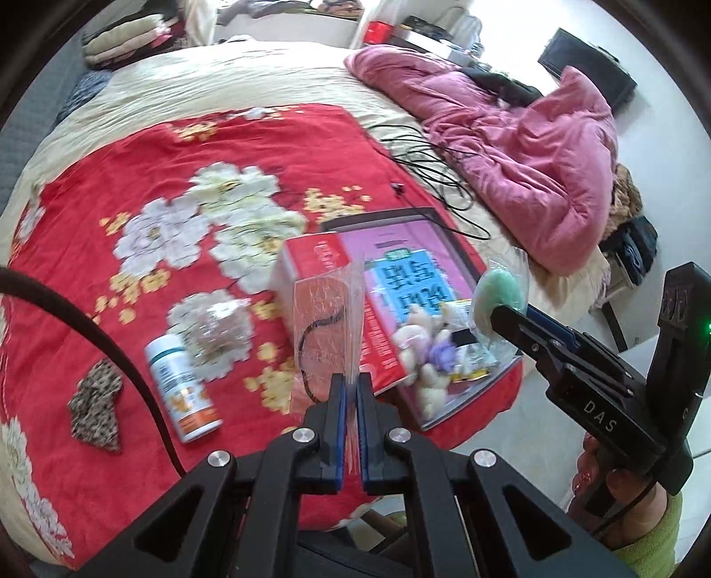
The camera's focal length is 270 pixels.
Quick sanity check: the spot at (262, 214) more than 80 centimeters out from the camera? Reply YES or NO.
NO
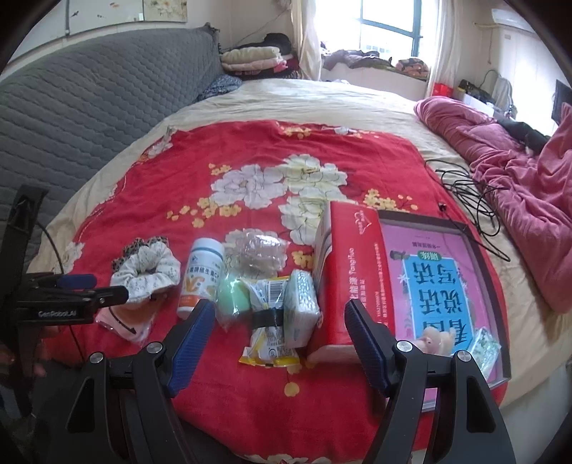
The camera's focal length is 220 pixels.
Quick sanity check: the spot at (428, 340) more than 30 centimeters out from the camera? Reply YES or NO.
NO
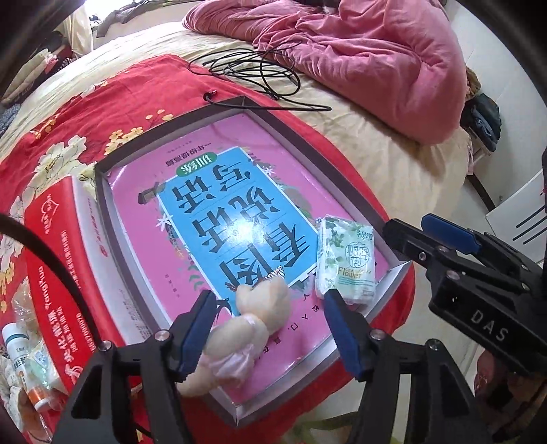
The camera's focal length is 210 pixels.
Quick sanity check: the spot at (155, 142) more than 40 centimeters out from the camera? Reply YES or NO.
NO
